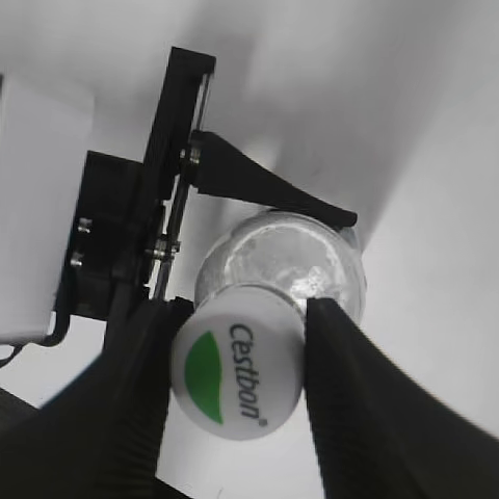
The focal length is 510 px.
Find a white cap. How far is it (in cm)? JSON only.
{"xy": [238, 350], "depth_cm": 11.2}
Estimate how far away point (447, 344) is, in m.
0.28
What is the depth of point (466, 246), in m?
0.27
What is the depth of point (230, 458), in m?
0.33
